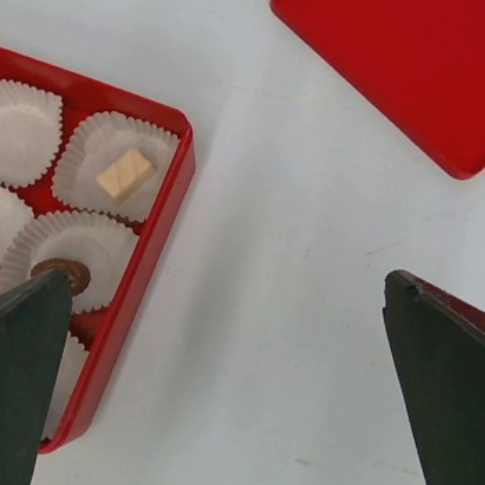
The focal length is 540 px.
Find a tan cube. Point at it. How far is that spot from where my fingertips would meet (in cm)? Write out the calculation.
Where the fingertips would meet: at (224, 281), depth ≈ 14.9 cm
Tan cube: at (124, 173), depth ≈ 34.9 cm
Ahead = object depth − fingertip depth = 34.9 − 14.9 = 20.0 cm
Right of the fingertips ≈ -6.7 cm
Down from the fingertips ≈ -4.6 cm
Total distance = √(ahead² + right² + down²) = √(20.0² + (-6.7)² + (-4.6)²) = 21.6 cm
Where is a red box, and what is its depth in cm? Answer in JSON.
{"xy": [151, 247], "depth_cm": 31.9}
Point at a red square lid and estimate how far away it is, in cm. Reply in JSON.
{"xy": [469, 11], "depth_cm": 40.7}
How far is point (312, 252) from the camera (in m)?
0.355
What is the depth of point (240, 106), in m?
0.384
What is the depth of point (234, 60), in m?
0.394
